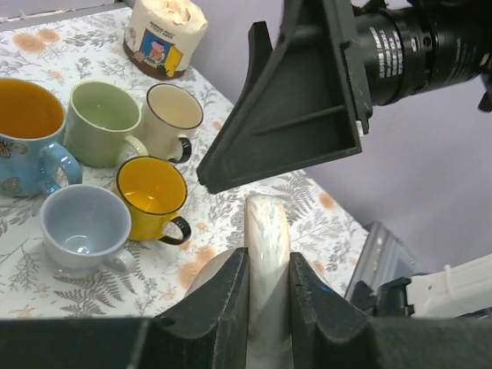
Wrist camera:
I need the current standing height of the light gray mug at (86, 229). Its top is 0.096 meters up.
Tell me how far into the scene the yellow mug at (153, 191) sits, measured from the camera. I'd estimate 0.492 meters.
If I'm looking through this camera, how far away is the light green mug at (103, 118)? 0.493 meters from the camera.
